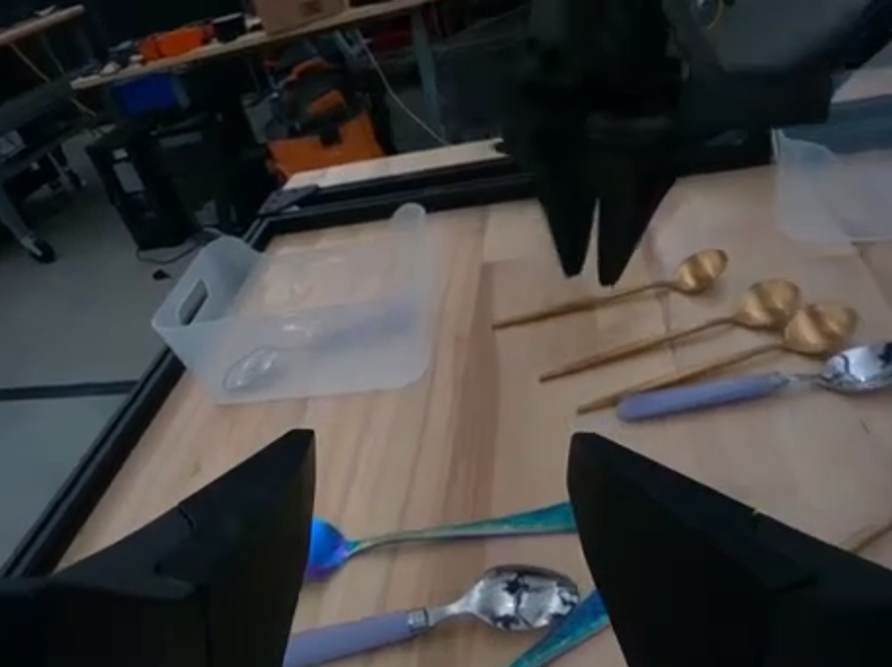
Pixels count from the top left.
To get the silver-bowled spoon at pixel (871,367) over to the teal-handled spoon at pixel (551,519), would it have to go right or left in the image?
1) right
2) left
2)

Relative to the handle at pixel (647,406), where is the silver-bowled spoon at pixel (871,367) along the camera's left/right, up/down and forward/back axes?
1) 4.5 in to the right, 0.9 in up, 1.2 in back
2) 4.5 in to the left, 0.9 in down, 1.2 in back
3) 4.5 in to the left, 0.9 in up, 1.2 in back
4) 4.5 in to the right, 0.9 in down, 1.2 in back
1)

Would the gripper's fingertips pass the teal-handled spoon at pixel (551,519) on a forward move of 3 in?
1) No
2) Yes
1)

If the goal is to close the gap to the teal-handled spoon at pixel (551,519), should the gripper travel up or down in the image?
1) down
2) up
1)

